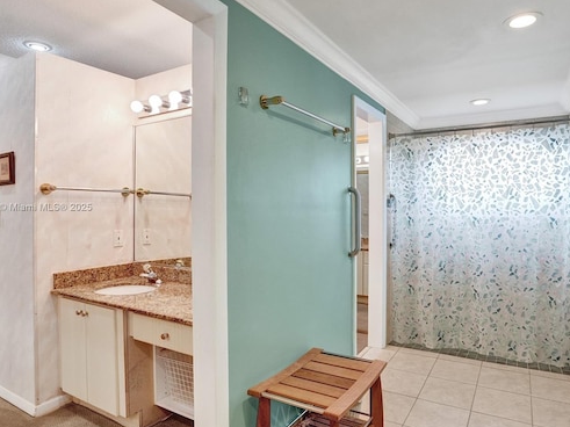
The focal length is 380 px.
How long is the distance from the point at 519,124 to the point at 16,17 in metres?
3.67

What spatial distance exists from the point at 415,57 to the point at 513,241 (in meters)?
1.78

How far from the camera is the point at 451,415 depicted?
2340mm

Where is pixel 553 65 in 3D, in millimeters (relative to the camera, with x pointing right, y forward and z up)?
(1757, 2371, 970)

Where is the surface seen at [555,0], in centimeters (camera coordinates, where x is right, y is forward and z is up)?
(123, 165, 97)

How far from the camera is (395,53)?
2.30 m

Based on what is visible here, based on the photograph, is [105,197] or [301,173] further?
[105,197]

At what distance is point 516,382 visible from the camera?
276 centimetres

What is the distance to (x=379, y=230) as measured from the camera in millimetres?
3403

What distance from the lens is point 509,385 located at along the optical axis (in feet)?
8.87

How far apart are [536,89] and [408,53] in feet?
4.39

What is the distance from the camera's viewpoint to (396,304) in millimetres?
3555

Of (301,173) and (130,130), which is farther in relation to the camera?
(130,130)

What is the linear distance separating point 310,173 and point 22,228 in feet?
6.22

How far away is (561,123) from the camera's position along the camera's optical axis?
2.83m

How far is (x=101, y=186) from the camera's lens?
9.45 ft

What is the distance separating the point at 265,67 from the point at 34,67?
165 centimetres

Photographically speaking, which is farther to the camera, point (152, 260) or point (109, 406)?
point (152, 260)

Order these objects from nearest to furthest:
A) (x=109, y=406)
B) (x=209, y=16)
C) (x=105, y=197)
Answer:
(x=209, y=16)
(x=109, y=406)
(x=105, y=197)

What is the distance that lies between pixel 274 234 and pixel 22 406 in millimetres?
2105

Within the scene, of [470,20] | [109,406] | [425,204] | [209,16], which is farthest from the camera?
[425,204]

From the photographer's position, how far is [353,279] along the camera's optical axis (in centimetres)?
267

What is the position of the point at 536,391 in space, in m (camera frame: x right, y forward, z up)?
(1.78, 2.61, -1.26)
